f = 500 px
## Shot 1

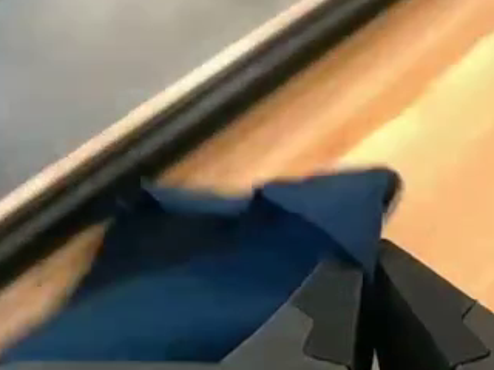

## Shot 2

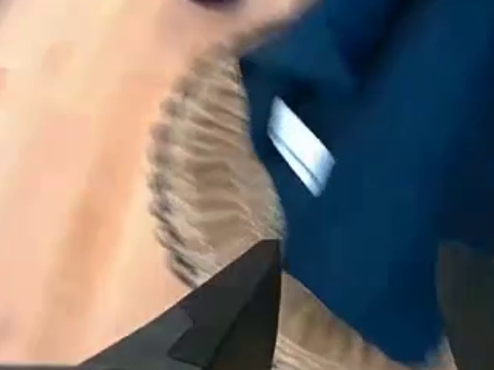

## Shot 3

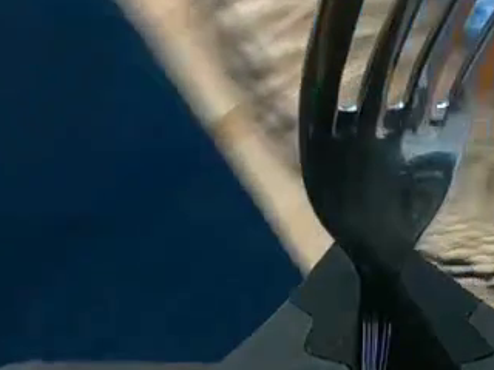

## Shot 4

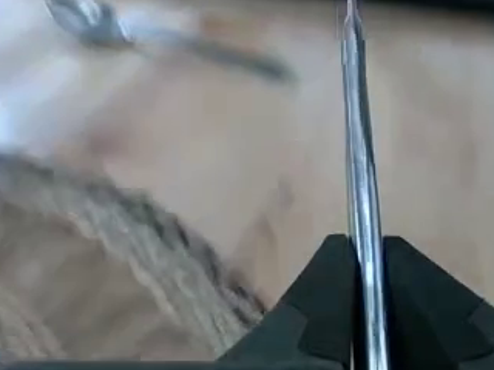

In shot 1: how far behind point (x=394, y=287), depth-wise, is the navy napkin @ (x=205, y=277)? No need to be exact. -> 13 centimeters.
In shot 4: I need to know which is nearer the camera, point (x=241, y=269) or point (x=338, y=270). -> Point (x=338, y=270).
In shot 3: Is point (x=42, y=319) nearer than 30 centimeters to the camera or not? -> Yes.
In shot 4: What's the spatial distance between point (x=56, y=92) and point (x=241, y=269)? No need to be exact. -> 19 centimeters.
